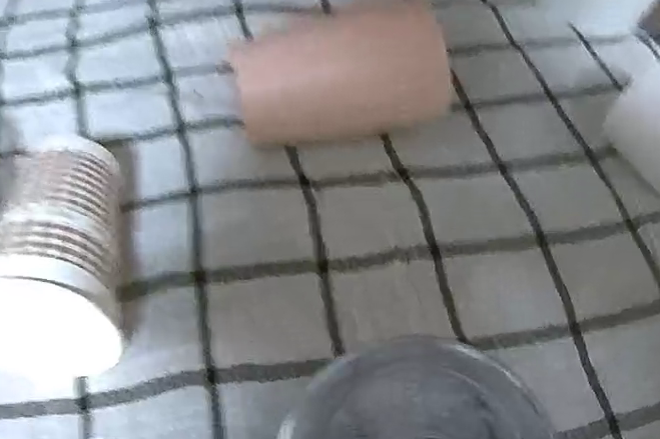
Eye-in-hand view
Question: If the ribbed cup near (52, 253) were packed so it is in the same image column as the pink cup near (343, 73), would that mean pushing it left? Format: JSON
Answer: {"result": "no"}

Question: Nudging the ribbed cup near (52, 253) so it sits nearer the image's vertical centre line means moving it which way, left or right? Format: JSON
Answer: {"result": "right"}

